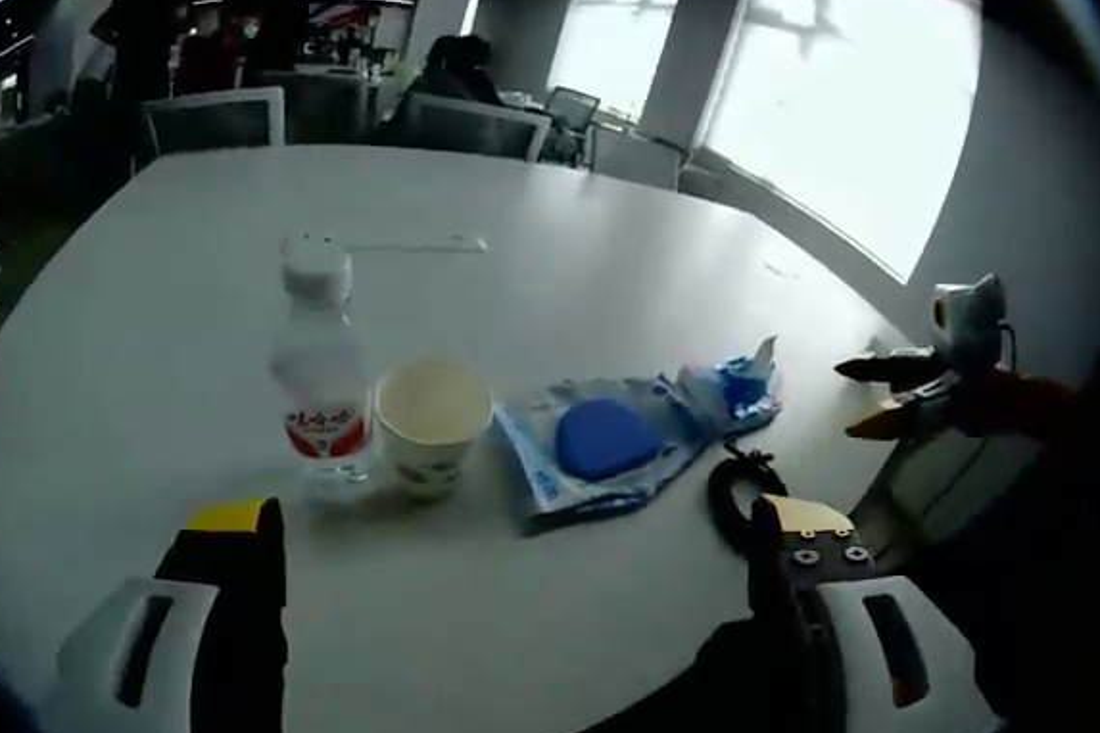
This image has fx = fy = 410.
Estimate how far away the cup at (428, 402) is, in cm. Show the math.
Actual size ≈ 7.6 cm
Opposite edges: (409, 365), (461, 468)
Apparent size = √((461 - 409)² + (468 - 365)²) = 115 px
Depth = focal length · actual size / apparent size = 410 · 7.6 / 115 = 27.1 cm
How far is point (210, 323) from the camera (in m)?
0.34
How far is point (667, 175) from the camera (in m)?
1.63
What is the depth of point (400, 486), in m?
0.27
